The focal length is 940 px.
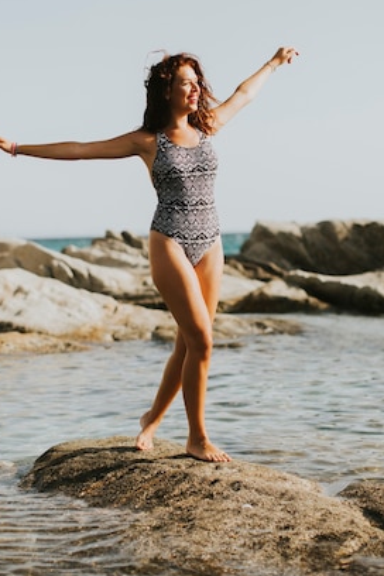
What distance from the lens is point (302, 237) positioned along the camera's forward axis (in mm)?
34671

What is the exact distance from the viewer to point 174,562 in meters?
4.62

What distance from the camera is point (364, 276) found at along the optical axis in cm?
2707

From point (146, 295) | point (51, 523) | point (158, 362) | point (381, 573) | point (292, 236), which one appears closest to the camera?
point (381, 573)

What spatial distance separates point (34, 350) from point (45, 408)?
5353 millimetres

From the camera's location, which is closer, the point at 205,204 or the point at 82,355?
the point at 205,204

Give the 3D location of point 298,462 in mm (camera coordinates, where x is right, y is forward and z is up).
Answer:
(823, 7408, -1346)

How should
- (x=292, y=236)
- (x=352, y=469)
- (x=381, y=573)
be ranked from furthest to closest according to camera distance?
(x=292, y=236) > (x=352, y=469) > (x=381, y=573)

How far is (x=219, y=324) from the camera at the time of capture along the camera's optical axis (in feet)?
64.5

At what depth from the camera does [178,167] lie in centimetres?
586

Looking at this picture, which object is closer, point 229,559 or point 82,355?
point 229,559

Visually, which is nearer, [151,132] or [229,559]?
[229,559]

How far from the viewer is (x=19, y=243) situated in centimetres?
2420

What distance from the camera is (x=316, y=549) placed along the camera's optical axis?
4.73m

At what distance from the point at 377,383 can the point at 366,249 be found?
21136 millimetres

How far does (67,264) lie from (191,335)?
1765cm

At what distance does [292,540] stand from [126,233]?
1560 inches

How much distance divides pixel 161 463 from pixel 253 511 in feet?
3.32

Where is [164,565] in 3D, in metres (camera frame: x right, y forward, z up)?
(-0.13, 4.59, -1.33)

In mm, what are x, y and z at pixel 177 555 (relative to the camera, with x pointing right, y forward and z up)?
(-74, 4716, -1315)

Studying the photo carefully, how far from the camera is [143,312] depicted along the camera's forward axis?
64.2ft

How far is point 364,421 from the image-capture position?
367 inches

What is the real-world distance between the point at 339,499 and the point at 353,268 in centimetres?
2797
